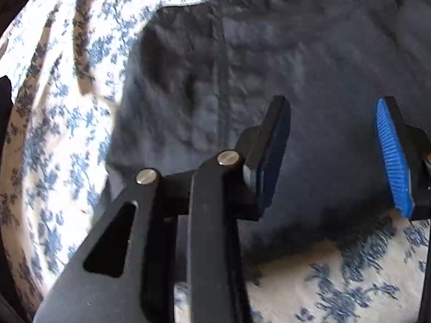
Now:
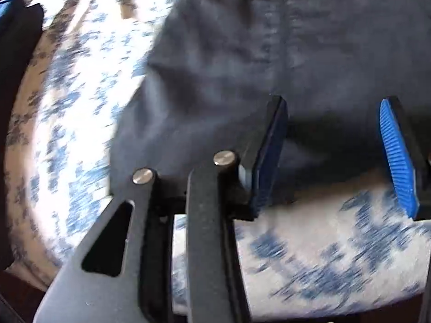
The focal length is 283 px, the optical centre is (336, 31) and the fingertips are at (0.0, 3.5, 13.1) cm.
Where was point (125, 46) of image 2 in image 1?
[88, 125]
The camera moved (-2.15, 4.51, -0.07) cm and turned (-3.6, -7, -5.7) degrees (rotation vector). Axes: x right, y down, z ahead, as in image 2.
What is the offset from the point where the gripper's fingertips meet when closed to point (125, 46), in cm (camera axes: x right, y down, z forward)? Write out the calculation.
Match in image 1: (88, 125)
Lens distortion: too large to triangulate
Depth by eye ≈ 23.3 cm
Right of the camera ≈ -21.8 cm
Down from the camera ≈ 1.5 cm
From the fingertips = (right, down, depth) - fingertips = (-21.8, 1.5, 23.3) - (0.0, 3.5, 13.1) = (-21.8, -2.0, 10.2) cm
Would closing now pinch that exact spot? no
